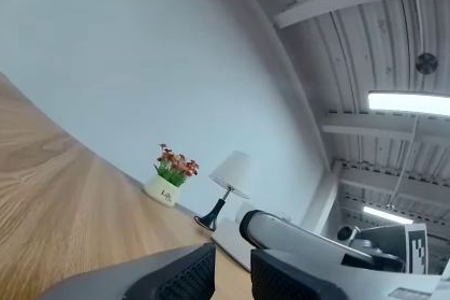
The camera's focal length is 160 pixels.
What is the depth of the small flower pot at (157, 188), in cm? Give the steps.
Real size ≈ 12.3 cm
Edge pixels: (147, 182), (177, 199)
Size in pixels = √((177 - 147)² + (199 - 182)²) = 34 px
Distance = focal length · real size / size in pixels = 160 · 12.3 / 34 = 57.9 cm
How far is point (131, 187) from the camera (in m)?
0.464
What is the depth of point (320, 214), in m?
2.583
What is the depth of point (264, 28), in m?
1.463
